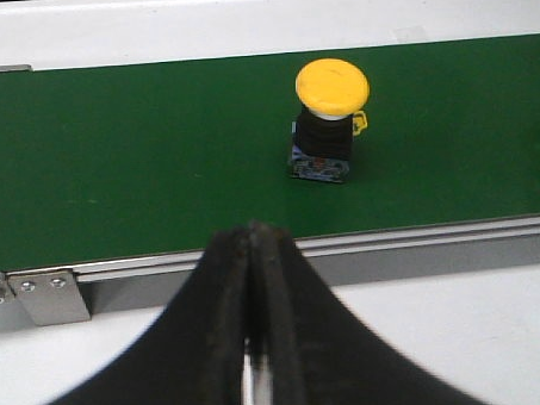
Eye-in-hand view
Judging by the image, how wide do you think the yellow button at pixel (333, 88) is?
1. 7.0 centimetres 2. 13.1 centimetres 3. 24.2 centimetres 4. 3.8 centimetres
4

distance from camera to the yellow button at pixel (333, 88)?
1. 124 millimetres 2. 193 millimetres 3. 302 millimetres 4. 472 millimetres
3

